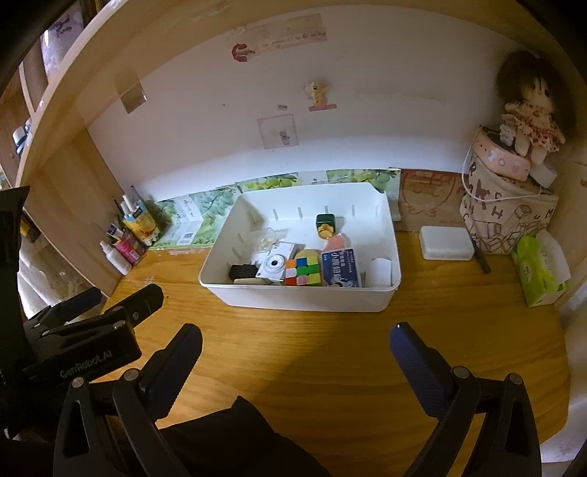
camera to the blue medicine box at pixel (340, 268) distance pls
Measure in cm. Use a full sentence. The estimated depth of the blue medicine box at pixel (340, 268) from the camera is 35.1 centimeters.
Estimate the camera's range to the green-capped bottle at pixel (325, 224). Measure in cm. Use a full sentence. Along the camera's viewing axis, the green-capped bottle at pixel (325, 224) is 44.6 centimeters out.
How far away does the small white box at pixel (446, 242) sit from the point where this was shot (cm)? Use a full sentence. Judging by eye, the small white box at pixel (446, 242) is 36.2 centimeters from the camera.
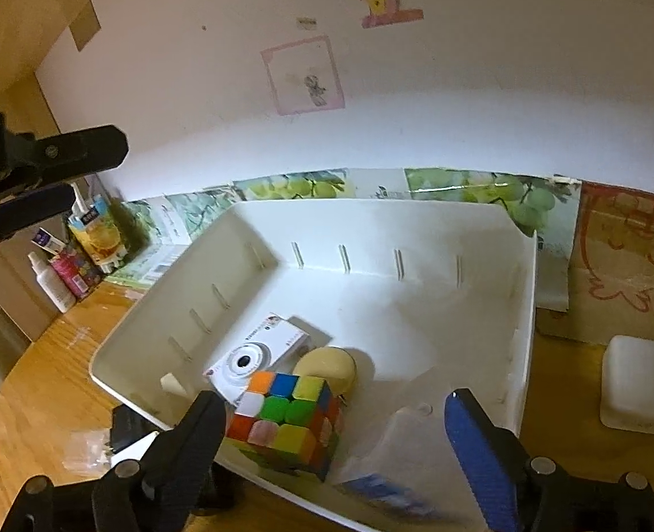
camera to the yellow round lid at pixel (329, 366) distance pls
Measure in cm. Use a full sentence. The estimated depth of the yellow round lid at pixel (329, 366) from the camera is 26.9 centimeters.
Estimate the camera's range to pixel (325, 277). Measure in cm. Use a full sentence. Along the camera's viewing axis, pixel (325, 277) is 38.2 centimeters out.
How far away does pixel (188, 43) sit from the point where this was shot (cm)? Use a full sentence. Judging by eye, pixel (188, 43) is 30.9 centimeters from the camera.
